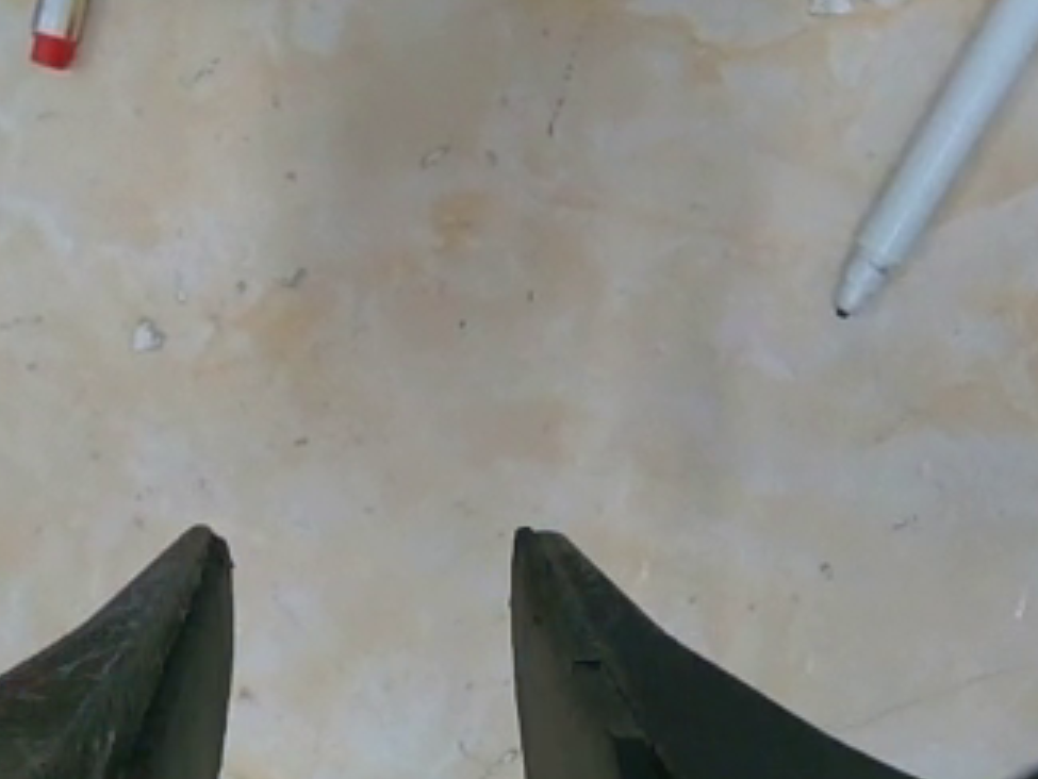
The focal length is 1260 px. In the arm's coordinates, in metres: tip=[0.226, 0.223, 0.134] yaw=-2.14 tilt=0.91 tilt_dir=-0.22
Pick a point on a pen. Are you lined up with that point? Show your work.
Pen: at (994, 62)
Going straight down, the gripper lands at: (619, 455)
Offset right in the picture ≈ 0.069 m
Offset up in the picture ≈ 0.075 m
Picture right, in the arm's axes = (cos(yaw), sin(yaw)) = (cos(-2.14), sin(-2.14)) = (-0.539, -0.842)
Picture up, in the arm's axes = (-sin(yaw), cos(yaw)) = (0.842, -0.539)
Move = offset right × picture right + offset up × picture up = 0.069 × (-0.539, -0.842) + 0.075 × (0.842, -0.539) = (0.026, -0.099) m
New position = tip + move = (0.226, 0.223) + (0.026, -0.099) = (0.252, 0.124) m
Length of the move = √(0.026² + (-0.099)²) = 0.102 m
Lined up (within 0.02 m)? 0.102 ≥ 0.02, so no
